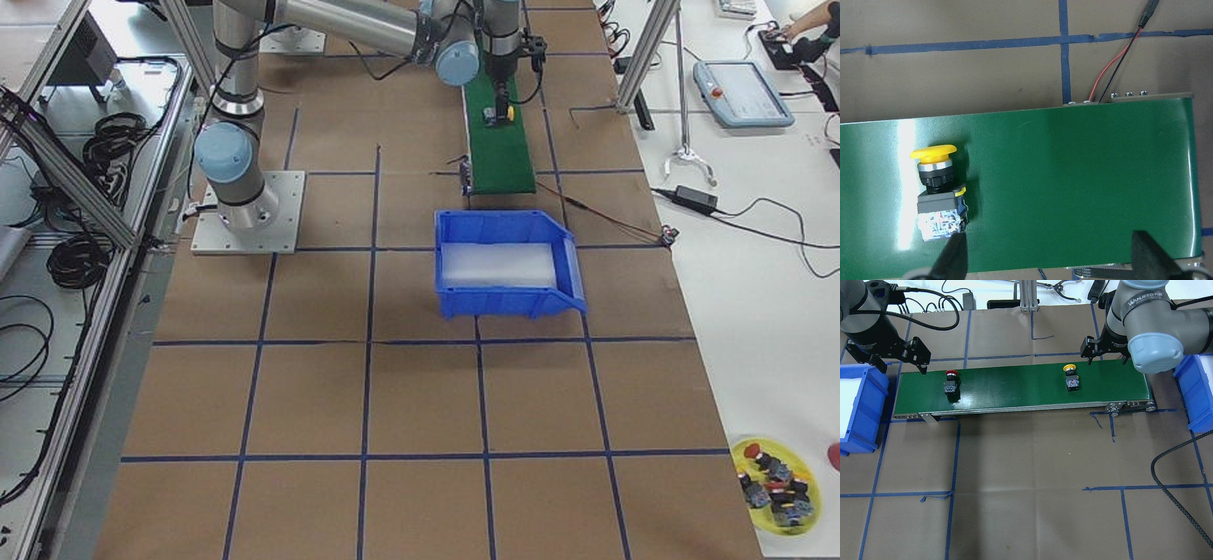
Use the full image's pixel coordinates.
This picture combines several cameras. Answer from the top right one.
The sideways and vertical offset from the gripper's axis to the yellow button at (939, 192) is 9 cm left and 0 cm up.
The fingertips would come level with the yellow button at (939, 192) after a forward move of 8 cm.
